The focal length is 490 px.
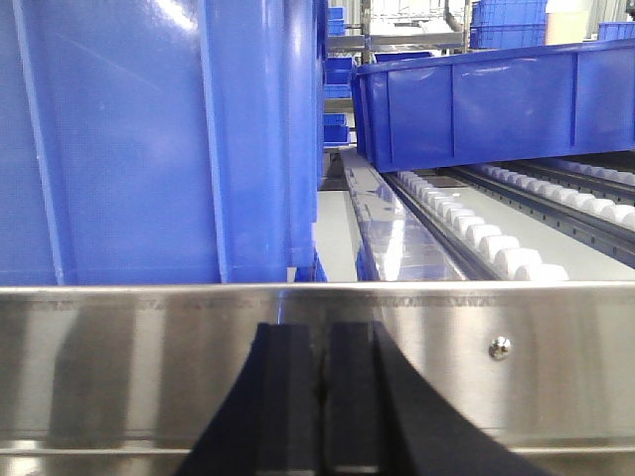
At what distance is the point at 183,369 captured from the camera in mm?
198

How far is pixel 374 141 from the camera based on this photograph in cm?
76.6

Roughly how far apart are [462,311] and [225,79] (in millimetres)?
127

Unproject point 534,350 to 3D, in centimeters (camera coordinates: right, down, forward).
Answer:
(8.5, 4.4, 19.7)

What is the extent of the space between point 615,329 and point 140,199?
192 millimetres

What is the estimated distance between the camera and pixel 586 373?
0.198 metres

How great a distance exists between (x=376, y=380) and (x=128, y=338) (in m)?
0.135

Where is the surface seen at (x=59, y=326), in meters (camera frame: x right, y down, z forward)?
(-0.101, 0.035, 0.196)

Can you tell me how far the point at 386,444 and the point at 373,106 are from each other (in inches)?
28.15

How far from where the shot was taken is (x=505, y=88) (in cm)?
74.3

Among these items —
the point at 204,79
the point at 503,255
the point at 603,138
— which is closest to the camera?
the point at 204,79

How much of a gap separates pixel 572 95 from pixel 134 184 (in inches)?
29.03

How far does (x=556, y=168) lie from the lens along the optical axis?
2.620ft

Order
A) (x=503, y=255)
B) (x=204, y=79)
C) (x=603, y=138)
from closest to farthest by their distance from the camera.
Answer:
(x=204, y=79), (x=503, y=255), (x=603, y=138)

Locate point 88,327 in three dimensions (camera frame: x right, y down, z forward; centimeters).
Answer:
(-9.0, 3.5, 19.6)

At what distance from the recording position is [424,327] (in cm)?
19.4

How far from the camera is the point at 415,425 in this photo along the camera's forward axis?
0.245ft

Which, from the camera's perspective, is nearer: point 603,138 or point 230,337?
point 230,337

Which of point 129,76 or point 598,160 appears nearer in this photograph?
point 129,76

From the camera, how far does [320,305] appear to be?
0.628 feet

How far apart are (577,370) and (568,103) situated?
664 mm

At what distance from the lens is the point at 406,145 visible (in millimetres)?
765

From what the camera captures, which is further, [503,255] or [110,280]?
[503,255]
